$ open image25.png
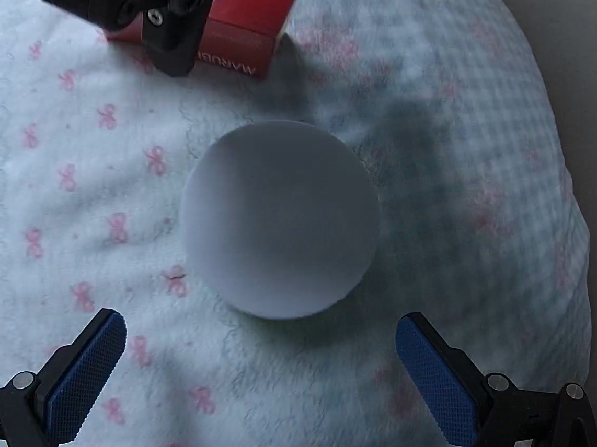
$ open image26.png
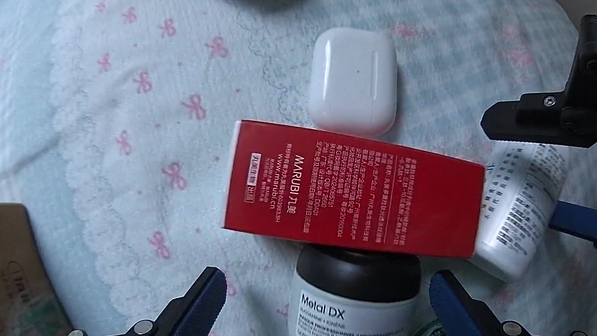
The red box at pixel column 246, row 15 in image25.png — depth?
Around 12.1 cm
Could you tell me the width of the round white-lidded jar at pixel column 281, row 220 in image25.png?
Around 6.4 cm
